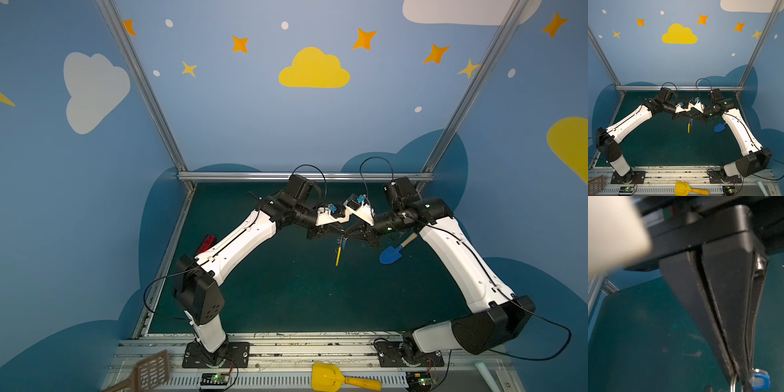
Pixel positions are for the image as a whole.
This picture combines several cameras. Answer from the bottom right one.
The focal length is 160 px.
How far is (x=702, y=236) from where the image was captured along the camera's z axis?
7.1 centimetres

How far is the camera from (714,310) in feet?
0.29

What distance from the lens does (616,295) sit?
70.3 centimetres

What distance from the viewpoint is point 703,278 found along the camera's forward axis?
84 millimetres

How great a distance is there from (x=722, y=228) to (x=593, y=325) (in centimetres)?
66.8

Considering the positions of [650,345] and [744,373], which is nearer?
[744,373]

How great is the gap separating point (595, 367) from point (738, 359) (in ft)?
1.83

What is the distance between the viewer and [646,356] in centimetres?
48.0

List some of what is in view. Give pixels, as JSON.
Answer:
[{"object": "keys", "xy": [760, 384]}]

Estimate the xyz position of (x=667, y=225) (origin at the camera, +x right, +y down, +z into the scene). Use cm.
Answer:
(-0.7, -3.0, 8.1)

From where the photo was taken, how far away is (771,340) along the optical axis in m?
0.34

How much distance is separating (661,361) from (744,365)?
1.305ft

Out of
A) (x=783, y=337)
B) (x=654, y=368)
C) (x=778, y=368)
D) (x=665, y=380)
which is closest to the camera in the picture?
(x=778, y=368)

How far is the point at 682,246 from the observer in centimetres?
7.8

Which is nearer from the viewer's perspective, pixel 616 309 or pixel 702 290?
pixel 702 290

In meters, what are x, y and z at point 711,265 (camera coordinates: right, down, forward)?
(0.012, -0.012, 0.074)

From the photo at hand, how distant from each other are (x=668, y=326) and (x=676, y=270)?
43.6 cm

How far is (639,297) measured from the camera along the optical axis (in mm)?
639
